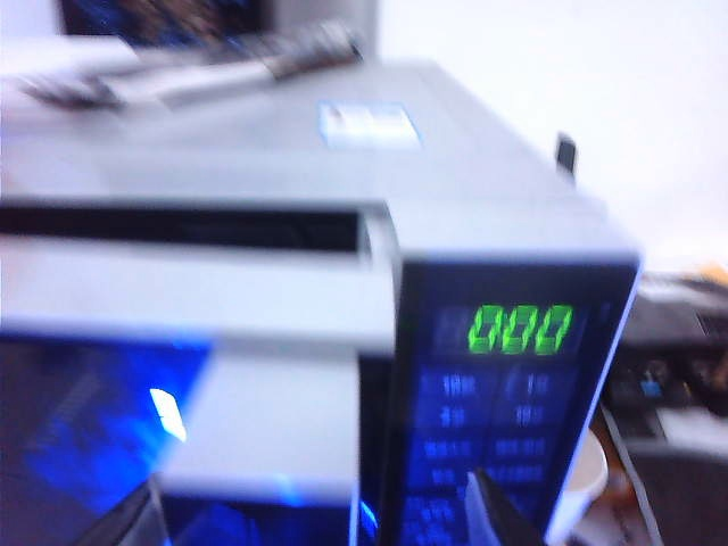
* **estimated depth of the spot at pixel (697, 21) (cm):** 55.5
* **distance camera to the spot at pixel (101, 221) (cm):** 17.3
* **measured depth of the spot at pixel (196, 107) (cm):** 28.1
